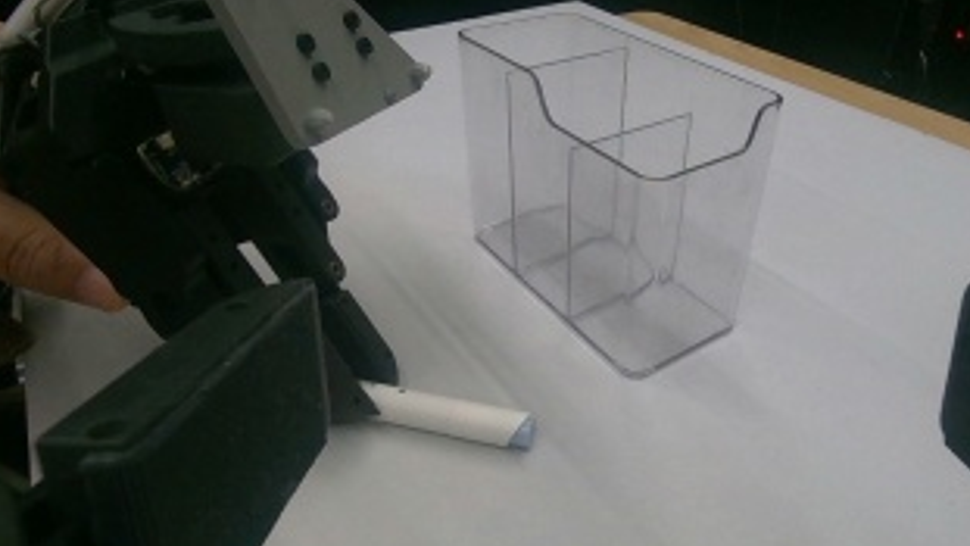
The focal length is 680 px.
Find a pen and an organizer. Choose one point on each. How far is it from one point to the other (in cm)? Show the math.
Pen: at (450, 416), depth ≈ 23.3 cm
Organizer: at (622, 201), depth ≈ 22.3 cm
Difference in the image plane ≈ 9.3 cm
Depth difference = 23.3 − 22.3 = 1.0 cm
Total distance = √(difference in the image plane² + depth difference²) = √(9.3² + 1.0²) = 9.4 cm
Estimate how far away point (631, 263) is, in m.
0.232
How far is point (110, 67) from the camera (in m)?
0.164
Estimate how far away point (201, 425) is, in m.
0.061
